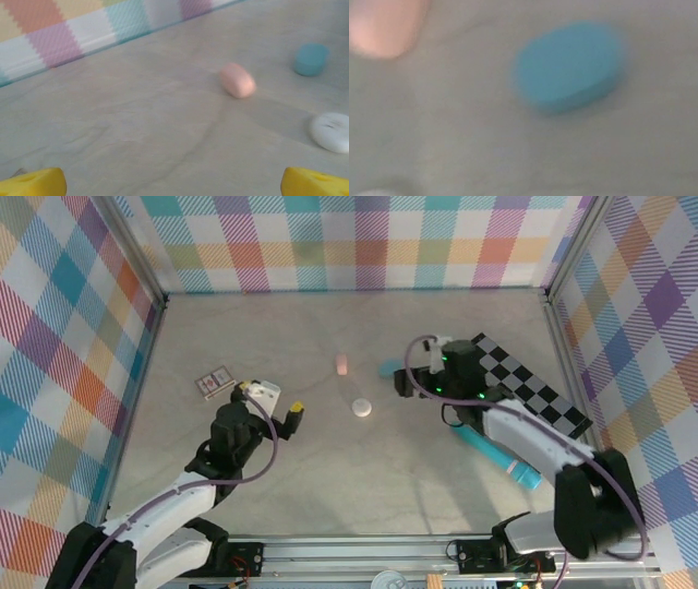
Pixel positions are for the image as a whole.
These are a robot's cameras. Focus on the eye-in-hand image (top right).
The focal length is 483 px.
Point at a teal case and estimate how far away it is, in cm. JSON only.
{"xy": [570, 66], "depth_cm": 25.1}
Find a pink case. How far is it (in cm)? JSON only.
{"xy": [385, 11], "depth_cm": 28.2}
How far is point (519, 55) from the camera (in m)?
0.261
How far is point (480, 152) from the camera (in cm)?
26.5
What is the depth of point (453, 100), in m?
0.284
